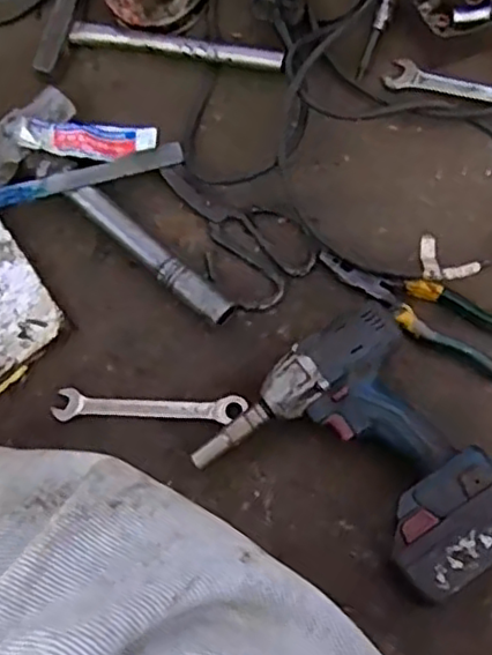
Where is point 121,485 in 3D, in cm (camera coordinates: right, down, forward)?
(-3.3, 4.2, 19.7)

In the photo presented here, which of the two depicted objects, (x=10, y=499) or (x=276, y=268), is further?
(x=276, y=268)

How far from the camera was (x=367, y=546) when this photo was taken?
24.32 inches

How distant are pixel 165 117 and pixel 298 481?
0.382m

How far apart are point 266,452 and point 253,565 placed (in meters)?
0.472

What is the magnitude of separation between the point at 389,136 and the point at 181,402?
32.4cm

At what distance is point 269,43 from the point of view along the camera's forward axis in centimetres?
77.0

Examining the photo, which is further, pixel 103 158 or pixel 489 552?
pixel 103 158

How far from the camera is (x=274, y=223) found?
701 mm

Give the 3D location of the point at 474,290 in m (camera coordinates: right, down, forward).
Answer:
(0.210, -0.034, 0.662)

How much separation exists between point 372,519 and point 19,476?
46.8 cm

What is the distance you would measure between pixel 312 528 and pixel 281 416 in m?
0.103

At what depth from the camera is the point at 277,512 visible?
639 mm

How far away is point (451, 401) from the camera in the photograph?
2.072 feet

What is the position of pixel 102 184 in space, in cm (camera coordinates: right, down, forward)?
(-13.6, -13.6, 71.5)

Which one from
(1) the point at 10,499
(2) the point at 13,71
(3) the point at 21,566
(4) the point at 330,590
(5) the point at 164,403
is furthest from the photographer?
(2) the point at 13,71

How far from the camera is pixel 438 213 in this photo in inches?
26.91

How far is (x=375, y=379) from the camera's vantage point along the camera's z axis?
621mm

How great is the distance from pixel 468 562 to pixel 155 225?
41.3 centimetres

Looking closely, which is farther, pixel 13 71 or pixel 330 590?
pixel 13 71

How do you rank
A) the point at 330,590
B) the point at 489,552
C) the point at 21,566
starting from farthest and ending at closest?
1. the point at 330,590
2. the point at 489,552
3. the point at 21,566

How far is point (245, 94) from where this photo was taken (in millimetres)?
738

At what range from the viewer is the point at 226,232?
70.6 cm
